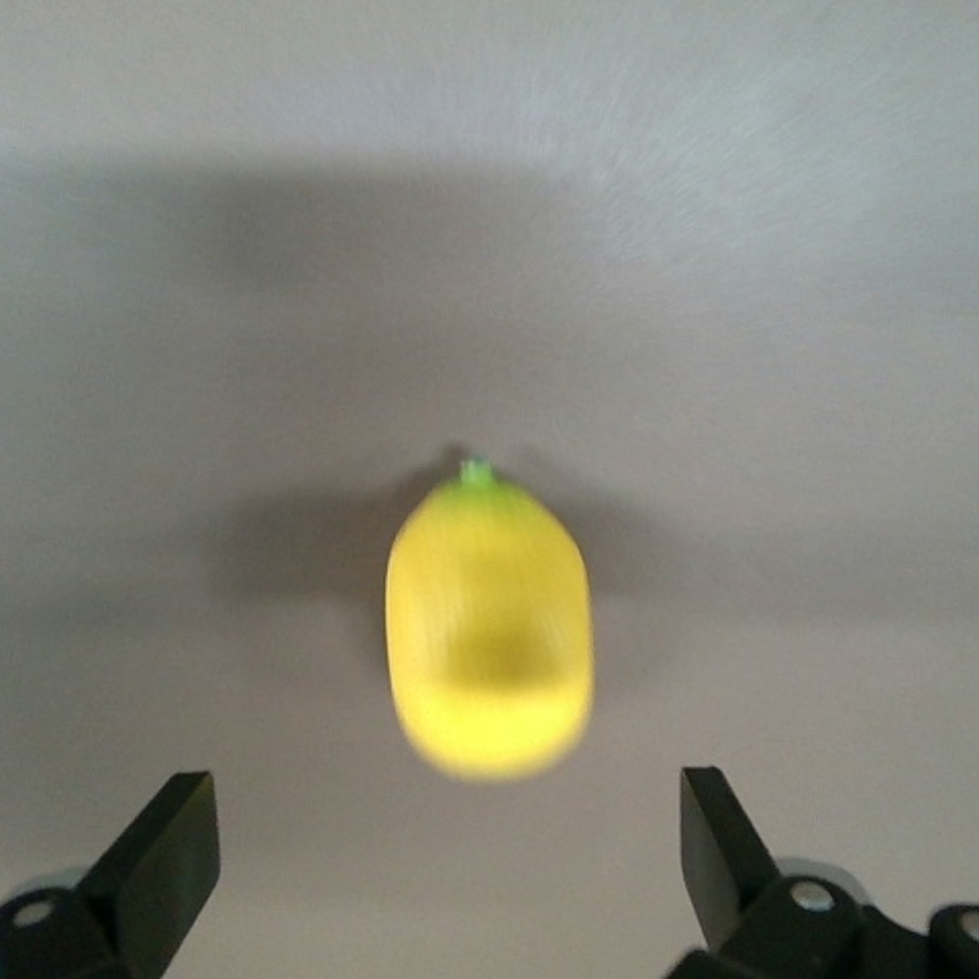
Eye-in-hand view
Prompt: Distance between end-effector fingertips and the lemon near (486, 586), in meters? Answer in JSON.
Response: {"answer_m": 0.053}

